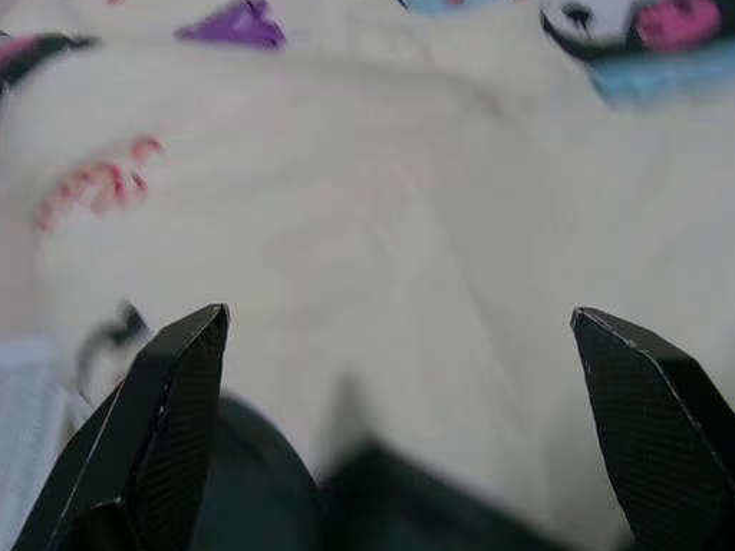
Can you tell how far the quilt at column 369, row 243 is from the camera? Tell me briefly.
The quilt at column 369, row 243 sits 0.205m from the camera.
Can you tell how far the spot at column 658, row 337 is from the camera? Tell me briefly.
The spot at column 658, row 337 sits 0.094m from the camera.
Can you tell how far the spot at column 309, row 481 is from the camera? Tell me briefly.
The spot at column 309, row 481 sits 0.162m from the camera.
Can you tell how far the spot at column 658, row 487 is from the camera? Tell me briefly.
The spot at column 658, row 487 sits 0.084m from the camera.
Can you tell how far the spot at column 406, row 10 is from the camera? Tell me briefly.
The spot at column 406, row 10 sits 0.339m from the camera.
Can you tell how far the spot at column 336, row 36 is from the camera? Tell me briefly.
The spot at column 336, row 36 sits 0.339m from the camera.
